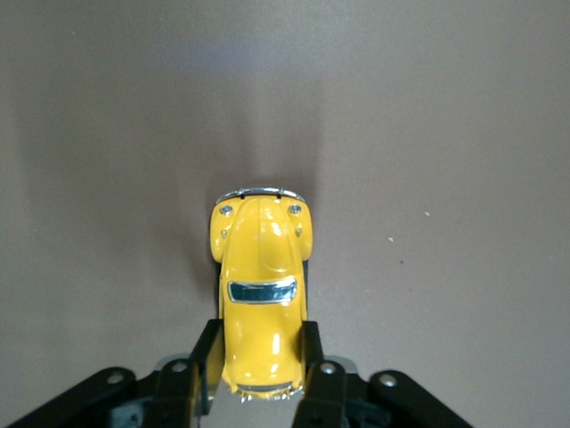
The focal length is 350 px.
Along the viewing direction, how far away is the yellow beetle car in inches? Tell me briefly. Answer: About 5.8 inches from the camera.
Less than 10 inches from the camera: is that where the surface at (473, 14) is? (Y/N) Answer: Y
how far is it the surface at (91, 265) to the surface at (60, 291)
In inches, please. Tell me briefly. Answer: Roughly 0.8 inches.
